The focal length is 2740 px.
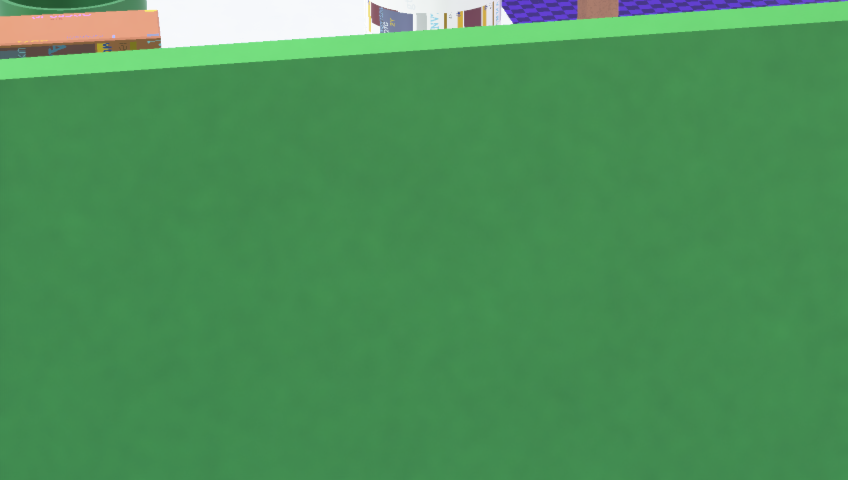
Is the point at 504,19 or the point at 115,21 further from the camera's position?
the point at 504,19

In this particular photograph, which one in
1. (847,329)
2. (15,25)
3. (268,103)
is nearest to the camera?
(268,103)

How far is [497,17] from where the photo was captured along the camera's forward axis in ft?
4.96

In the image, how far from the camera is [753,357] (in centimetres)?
99.2

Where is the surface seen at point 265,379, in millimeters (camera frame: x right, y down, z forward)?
(-56, 49, 959)

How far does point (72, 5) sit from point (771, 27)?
2.476ft

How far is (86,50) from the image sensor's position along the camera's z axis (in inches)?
48.23

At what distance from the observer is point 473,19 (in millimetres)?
1493

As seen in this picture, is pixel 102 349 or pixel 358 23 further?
pixel 358 23

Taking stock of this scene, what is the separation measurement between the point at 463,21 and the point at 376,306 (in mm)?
554

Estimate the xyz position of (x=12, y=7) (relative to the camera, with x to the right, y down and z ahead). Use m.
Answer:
(-0.232, -0.131, 1.542)

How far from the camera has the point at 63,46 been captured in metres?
1.22

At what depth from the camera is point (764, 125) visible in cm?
95.6

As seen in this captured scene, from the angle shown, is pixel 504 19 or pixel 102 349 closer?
pixel 102 349

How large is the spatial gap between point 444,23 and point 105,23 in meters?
0.29

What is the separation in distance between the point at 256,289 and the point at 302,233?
0.084 feet

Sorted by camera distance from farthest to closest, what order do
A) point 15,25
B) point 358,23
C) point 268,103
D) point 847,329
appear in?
point 358,23 → point 15,25 → point 847,329 → point 268,103

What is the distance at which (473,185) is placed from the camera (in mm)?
945

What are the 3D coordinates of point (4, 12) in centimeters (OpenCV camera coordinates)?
(-23.7, -12.9, 155.0)

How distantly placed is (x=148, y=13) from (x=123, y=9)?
29.6cm

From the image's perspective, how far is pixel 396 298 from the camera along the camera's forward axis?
956 millimetres

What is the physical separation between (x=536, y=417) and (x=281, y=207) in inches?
4.99

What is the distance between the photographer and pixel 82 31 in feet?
4.05
